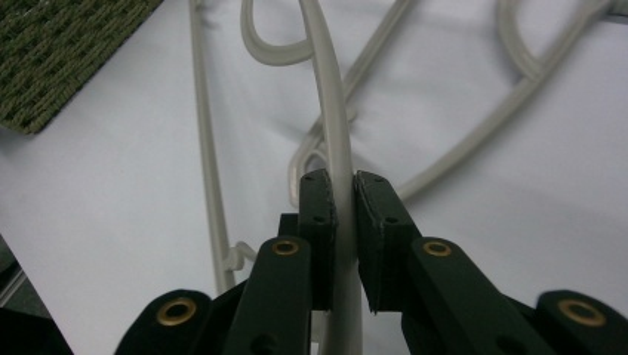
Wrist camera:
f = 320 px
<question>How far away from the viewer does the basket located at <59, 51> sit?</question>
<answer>27.4 centimetres.</answer>
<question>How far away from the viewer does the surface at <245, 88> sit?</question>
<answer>23.0 centimetres.</answer>
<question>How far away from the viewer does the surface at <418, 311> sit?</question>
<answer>6.7 centimetres.</answer>
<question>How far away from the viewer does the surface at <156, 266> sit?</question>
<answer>19.2 centimetres.</answer>
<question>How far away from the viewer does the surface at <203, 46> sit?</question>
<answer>26.6 centimetres.</answer>
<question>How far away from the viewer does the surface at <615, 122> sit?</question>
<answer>14.5 centimetres.</answer>
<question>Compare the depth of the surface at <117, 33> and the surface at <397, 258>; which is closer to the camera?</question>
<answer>The surface at <397, 258>.</answer>
